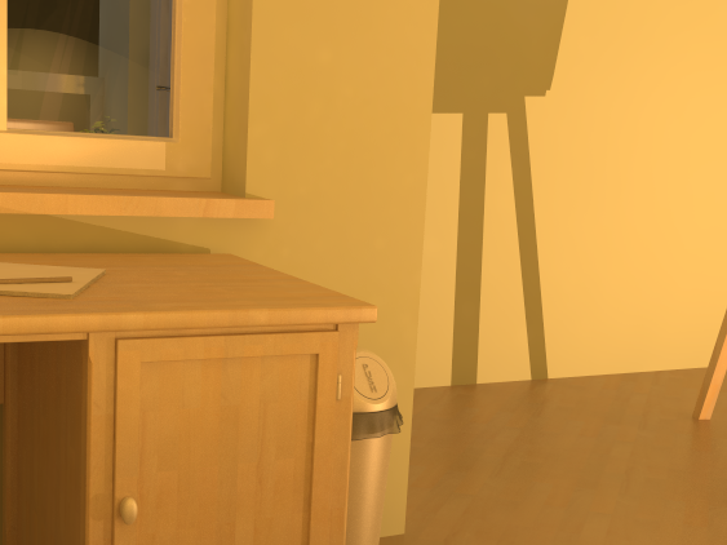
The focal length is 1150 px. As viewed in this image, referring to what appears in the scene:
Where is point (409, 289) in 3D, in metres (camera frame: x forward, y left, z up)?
(2.79, -0.11, -0.04)

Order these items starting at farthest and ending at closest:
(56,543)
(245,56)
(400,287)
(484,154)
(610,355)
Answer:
(610,355) → (484,154) → (400,287) → (245,56) → (56,543)

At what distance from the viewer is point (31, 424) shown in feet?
7.21

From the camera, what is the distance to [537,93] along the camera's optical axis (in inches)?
180

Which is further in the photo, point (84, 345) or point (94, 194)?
point (94, 194)

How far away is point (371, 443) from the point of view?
245 centimetres

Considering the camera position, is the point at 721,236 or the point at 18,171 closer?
the point at 18,171

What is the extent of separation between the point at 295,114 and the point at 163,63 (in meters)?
0.30

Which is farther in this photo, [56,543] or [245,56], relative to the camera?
[245,56]

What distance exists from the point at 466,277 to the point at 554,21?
1073 mm

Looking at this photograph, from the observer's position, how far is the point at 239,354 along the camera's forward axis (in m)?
1.85

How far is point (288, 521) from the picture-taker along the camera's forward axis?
1.94 metres

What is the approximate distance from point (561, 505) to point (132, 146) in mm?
1520

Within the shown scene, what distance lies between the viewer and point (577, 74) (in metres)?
4.64

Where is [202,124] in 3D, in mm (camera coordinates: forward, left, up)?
(2626, 357, 328)

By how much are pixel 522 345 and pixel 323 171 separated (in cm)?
227

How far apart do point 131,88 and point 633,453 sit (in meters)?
2.06

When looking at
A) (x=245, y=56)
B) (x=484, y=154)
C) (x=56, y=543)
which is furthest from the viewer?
(x=484, y=154)

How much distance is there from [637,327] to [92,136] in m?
3.09

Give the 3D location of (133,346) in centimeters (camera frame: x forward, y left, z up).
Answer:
(177, 35, -11)

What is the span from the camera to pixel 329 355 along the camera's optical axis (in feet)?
6.32

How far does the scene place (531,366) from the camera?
4.75 meters

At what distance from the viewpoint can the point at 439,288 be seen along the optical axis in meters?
4.49
